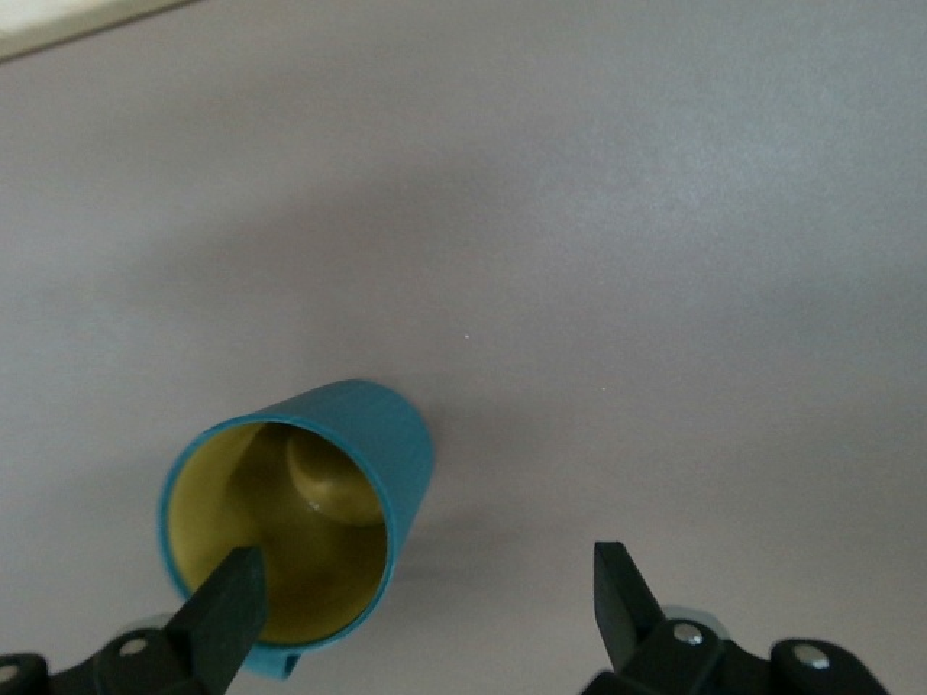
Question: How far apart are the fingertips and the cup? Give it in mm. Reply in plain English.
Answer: Around 116 mm to the cup.

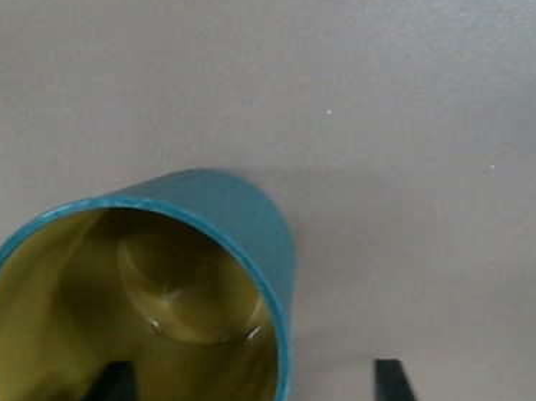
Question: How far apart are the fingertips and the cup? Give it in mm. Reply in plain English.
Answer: Around 58 mm to the cup.

